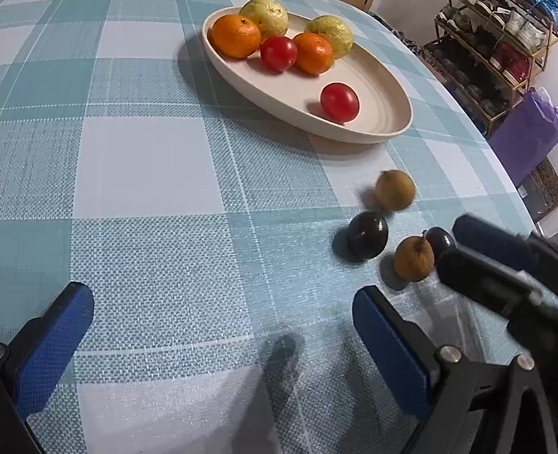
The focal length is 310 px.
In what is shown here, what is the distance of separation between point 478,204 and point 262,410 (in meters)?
0.278

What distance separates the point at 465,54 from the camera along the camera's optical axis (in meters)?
1.377

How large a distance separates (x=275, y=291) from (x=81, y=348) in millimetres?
90

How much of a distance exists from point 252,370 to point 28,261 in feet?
0.359

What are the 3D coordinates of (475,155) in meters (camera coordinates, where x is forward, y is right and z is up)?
(0.335, 0.256, 0.081)

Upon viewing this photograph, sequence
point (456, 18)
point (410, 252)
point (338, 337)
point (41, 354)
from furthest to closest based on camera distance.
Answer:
point (456, 18), point (410, 252), point (338, 337), point (41, 354)

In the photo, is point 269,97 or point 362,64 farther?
point 362,64

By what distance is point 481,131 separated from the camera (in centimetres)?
138.1

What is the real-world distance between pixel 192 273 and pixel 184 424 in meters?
0.067

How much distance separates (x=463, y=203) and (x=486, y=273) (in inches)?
6.95

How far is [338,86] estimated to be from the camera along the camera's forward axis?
0.214 meters

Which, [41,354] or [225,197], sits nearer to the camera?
[41,354]

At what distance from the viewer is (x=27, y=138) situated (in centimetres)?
13.0

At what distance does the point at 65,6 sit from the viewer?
0.683 feet

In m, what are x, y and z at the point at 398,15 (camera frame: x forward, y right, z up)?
(1.929, 1.031, 1.593)

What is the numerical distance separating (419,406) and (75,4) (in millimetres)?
405

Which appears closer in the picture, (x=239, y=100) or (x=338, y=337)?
(x=338, y=337)

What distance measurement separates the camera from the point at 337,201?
0.192 m

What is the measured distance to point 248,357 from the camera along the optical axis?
0.413 feet

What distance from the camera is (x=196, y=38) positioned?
0.785 ft

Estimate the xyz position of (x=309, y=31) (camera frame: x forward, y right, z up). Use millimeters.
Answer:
(258, 37, 185)

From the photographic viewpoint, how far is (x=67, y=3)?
21.3cm

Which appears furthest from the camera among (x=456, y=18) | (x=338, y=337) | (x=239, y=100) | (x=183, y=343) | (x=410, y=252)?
(x=456, y=18)
